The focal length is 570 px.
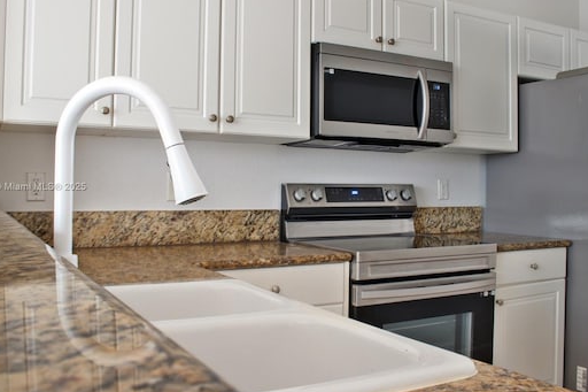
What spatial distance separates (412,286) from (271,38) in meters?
1.21

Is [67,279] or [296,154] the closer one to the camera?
[67,279]

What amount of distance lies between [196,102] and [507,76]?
1.82m

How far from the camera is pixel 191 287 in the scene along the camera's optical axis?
144 centimetres

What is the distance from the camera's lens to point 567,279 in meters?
2.97

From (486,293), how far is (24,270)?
2511 mm

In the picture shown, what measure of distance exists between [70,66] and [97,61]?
9cm

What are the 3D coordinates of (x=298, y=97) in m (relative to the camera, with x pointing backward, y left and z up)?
(-2.50, -0.02, 0.43)

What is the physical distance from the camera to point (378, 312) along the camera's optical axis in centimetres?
230

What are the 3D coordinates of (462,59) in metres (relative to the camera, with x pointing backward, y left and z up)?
(-2.98, -0.89, 0.72)

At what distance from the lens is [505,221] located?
3.36m

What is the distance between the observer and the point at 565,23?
3.93 meters

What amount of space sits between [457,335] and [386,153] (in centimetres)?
107

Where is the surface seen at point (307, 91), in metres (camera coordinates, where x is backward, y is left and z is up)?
(-2.51, -0.06, 0.46)

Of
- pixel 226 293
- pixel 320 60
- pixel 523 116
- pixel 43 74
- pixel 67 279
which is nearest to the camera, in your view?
pixel 67 279

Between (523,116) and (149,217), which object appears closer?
(149,217)

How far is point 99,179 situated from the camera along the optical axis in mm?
2446

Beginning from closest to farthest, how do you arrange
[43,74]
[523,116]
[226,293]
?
[226,293] → [43,74] → [523,116]

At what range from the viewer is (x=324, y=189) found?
2876mm

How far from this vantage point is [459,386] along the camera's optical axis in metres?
0.66

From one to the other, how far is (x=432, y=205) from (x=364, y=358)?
2584 millimetres

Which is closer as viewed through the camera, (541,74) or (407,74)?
(407,74)

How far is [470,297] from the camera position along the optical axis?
2588mm
